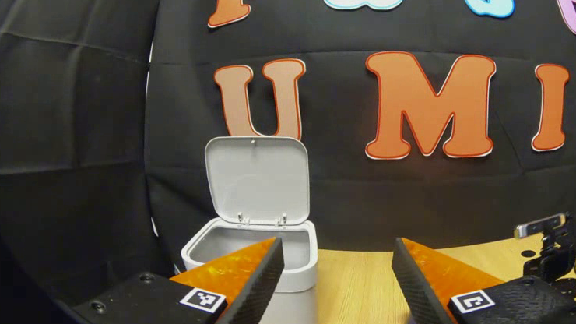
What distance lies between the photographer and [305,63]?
67.0 centimetres

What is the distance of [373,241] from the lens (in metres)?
0.806

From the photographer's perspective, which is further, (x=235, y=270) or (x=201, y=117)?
(x=201, y=117)

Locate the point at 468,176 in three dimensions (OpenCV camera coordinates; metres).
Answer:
(0.532, 0.073, 0.606)

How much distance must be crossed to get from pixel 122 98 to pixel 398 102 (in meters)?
0.920

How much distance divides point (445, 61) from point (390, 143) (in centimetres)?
31.0

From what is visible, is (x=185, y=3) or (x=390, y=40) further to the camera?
(x=185, y=3)

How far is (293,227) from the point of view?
1.799 feet

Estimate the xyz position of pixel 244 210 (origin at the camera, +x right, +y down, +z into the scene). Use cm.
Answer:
(-10.3, 12.8, 55.9)

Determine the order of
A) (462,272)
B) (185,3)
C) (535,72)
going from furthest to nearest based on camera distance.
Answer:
(185,3), (535,72), (462,272)

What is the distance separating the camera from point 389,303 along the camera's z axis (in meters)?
0.561

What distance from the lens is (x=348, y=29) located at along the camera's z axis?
603 mm

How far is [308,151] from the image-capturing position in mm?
761

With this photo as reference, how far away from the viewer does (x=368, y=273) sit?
0.734 m

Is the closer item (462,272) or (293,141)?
(462,272)

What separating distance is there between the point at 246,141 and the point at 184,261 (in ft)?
0.946

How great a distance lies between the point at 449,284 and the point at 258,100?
2.516 ft

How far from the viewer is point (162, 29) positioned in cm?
79.0

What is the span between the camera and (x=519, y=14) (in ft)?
1.208

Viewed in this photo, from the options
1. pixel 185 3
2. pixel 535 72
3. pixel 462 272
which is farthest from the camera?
pixel 185 3

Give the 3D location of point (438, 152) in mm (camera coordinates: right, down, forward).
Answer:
(423, -18, 616)

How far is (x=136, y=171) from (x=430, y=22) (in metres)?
1.144

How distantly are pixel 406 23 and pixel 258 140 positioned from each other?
54.4 cm
